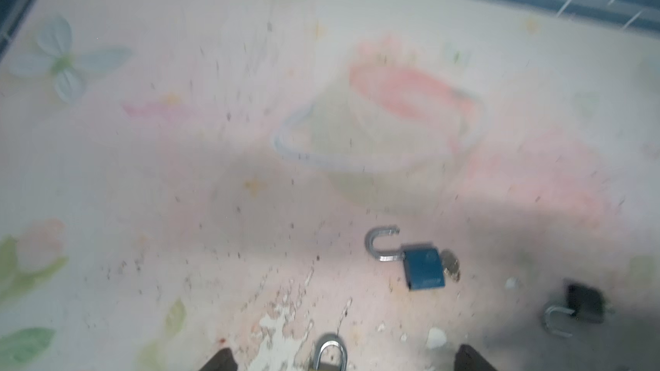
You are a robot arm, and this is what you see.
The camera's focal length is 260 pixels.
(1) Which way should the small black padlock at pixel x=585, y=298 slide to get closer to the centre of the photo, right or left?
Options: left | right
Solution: left
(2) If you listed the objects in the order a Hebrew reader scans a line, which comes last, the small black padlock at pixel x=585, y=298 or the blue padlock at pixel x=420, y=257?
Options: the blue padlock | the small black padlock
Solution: the blue padlock
